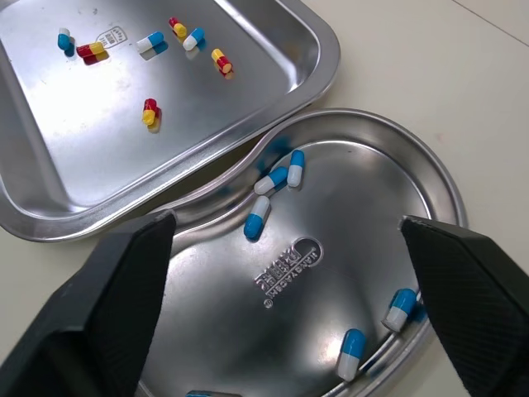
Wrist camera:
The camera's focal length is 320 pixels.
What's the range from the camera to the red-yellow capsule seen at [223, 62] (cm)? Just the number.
21.6
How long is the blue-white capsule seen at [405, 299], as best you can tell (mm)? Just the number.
20
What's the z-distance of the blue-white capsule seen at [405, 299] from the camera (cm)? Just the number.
14.1
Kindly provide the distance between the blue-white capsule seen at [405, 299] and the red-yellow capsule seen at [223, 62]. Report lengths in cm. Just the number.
17.9
